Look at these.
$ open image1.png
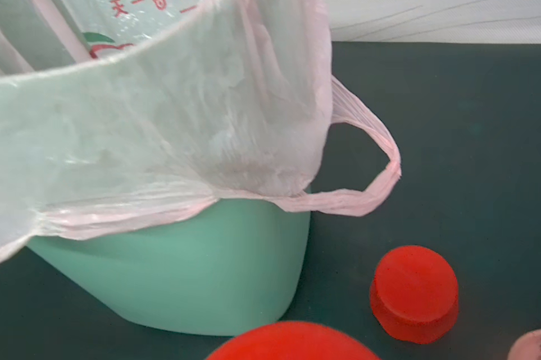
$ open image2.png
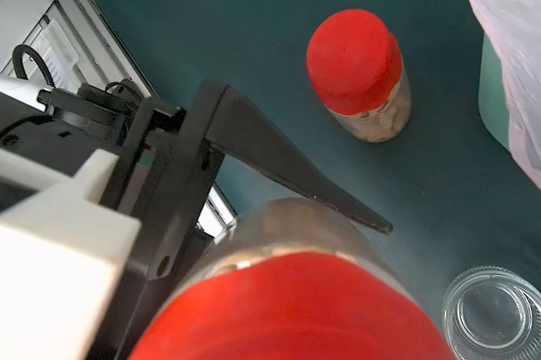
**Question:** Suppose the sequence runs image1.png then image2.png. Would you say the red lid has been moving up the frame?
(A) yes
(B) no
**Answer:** (A) yes

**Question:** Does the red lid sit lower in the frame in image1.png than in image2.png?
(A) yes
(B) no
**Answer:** (A) yes

